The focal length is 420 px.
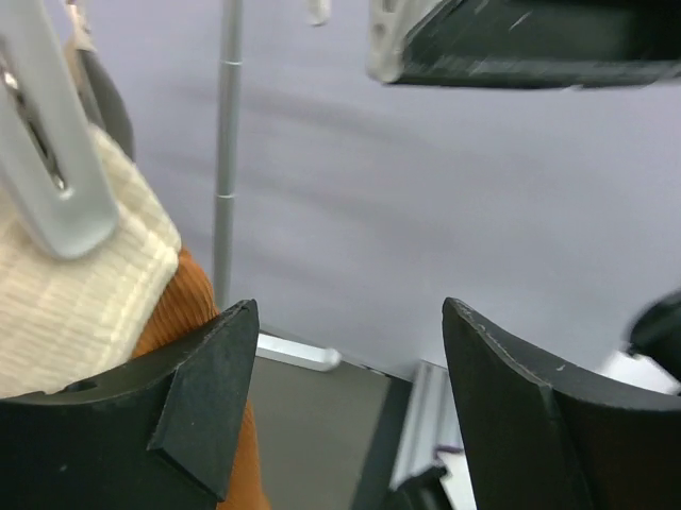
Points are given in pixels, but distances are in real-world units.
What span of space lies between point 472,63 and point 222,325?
0.107 m

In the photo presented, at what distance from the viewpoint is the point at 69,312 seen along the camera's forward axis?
91 millimetres

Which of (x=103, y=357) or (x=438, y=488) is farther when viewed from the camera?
(x=438, y=488)

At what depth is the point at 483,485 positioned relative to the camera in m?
0.103

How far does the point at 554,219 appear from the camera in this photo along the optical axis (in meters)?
0.524

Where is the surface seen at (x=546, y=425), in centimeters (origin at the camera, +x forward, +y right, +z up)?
(6.9, 3.4, -2.8)

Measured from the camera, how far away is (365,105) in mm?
522

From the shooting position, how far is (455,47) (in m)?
0.124

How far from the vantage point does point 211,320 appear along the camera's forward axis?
0.121 m

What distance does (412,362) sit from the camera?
69.8 cm

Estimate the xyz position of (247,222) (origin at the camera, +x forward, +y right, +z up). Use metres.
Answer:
(0.652, -0.154, 0.052)

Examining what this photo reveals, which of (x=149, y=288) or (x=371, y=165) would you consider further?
(x=371, y=165)

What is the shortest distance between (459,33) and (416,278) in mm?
512

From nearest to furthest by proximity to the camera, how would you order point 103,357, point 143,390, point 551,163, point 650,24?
1. point 143,390
2. point 103,357
3. point 650,24
4. point 551,163

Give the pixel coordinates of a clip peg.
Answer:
(54,149)

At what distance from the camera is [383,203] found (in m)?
0.576

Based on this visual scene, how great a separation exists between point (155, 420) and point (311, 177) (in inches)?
20.94

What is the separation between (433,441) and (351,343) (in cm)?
21.0
